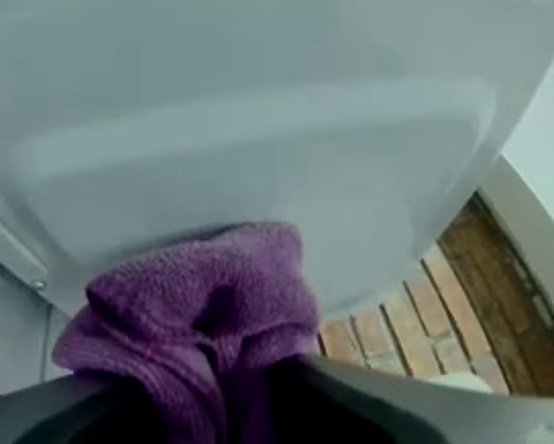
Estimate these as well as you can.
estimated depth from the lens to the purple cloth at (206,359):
8.4 cm
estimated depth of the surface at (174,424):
7.5 cm
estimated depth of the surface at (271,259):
9.9 cm
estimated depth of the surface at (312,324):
10.1 cm
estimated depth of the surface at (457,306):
52.6 cm
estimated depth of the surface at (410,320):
50.5 cm
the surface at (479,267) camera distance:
57.5 cm
